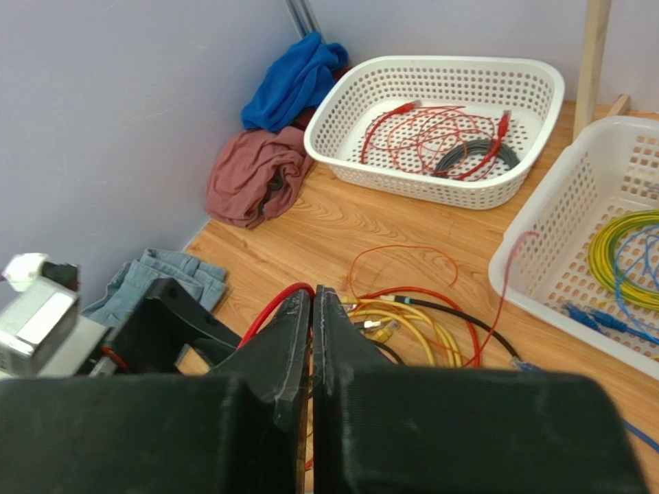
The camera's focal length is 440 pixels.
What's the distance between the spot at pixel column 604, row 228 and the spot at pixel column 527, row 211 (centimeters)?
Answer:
12.3 cm
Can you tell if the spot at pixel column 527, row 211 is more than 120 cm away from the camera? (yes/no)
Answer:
no
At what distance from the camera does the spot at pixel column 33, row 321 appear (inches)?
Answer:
8.3 in
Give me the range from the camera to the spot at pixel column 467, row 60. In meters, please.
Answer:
0.681 m
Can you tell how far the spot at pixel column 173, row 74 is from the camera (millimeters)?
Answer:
723 mm
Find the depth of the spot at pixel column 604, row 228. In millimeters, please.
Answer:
536 mm
